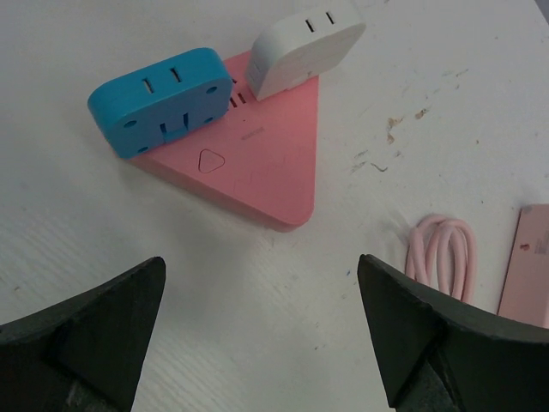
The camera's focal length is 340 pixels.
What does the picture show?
A blue and a white plug adapter sit on a pink triangular power socket on a pale, marked surface, with a looped pink cord and part of a pink object to the right and two dark gripper fingers in front.
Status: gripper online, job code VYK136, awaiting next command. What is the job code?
The job code is VYK136.
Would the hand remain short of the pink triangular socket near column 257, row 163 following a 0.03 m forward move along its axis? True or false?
True
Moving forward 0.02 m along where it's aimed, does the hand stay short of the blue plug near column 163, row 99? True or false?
True
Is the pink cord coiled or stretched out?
It is looped up in a bundle.
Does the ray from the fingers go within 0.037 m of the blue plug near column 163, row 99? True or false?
False
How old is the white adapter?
The photo can't tell us how old it is.
